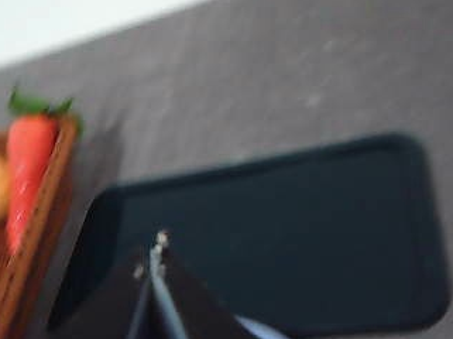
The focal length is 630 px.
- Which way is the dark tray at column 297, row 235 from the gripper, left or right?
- Right.
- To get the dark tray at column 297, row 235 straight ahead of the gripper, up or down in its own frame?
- Down.
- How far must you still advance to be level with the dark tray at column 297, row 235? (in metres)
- About 0.253 m.
